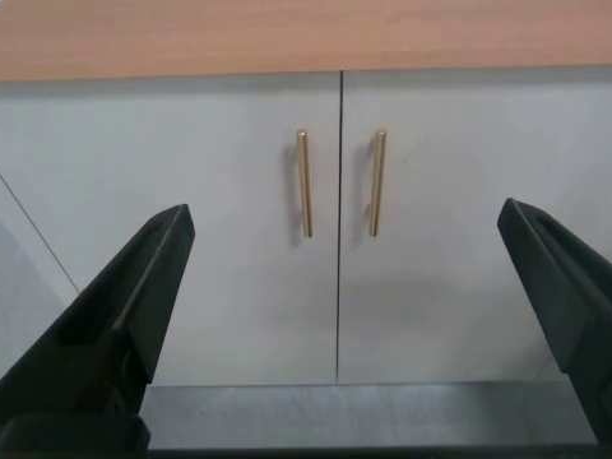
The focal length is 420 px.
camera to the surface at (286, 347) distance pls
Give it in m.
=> Approximately 0.718 m.
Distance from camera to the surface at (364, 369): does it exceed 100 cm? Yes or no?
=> No.
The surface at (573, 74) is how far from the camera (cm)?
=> Roughly 37.3 cm.
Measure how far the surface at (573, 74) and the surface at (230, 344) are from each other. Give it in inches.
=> I get 24.0 in.
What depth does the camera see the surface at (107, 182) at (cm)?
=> Around 47.3 cm.
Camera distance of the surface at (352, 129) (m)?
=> Approximately 0.415 m.
